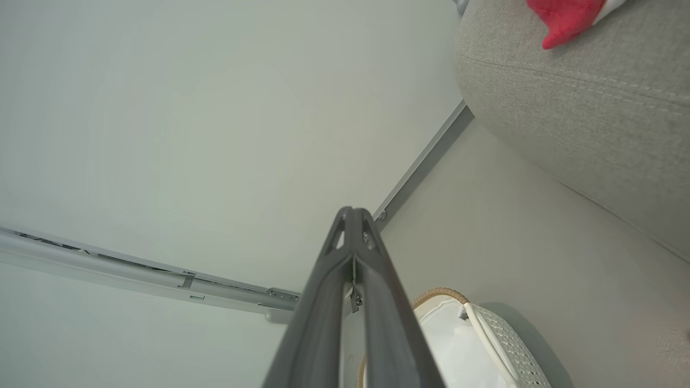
- Work out whether point [515, 371] or point [301, 262] is the more distant one.
- That's point [301, 262].
- Work out whether point [625, 248] or point [289, 88] is the more distant one.
- That's point [289, 88].
- So how far is point [126, 260] from point [625, 248]?
- I get 108.6 centimeters.
- How far into the scene is point [92, 263], counting from the camera?
- 63.9 centimeters, roughly.
- Find the distance between point [461, 167] and the camera.
- Close to 67.3 centimeters.
